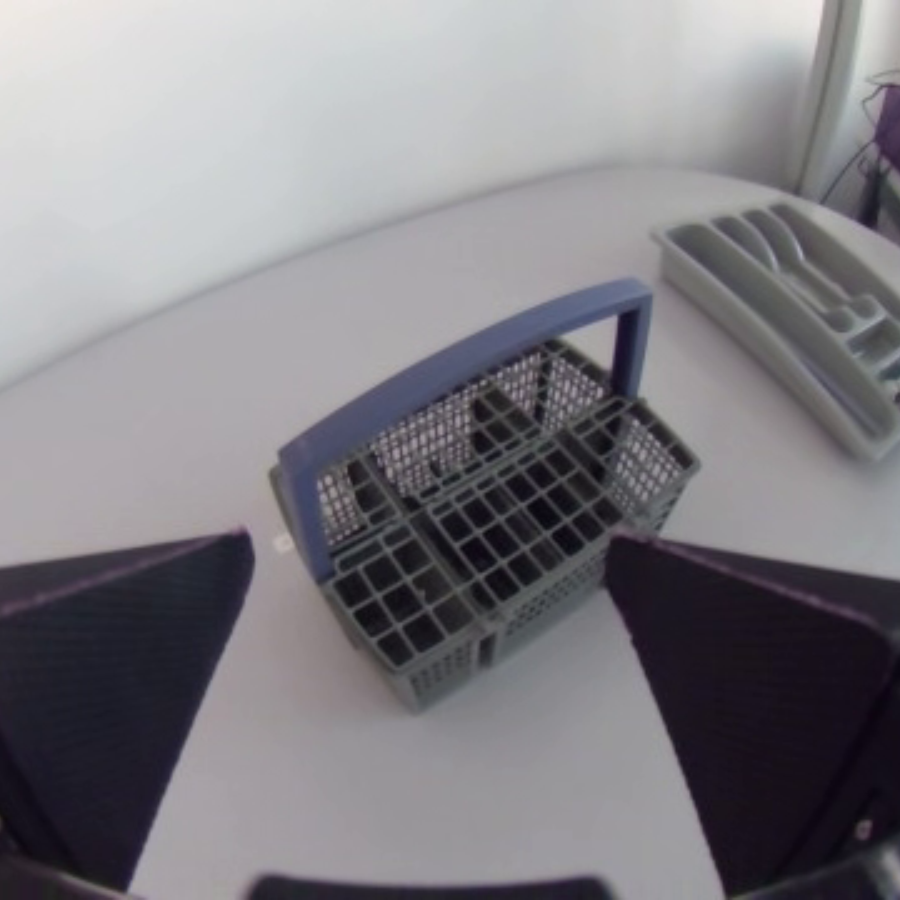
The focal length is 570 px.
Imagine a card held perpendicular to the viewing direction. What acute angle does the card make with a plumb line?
53 deg

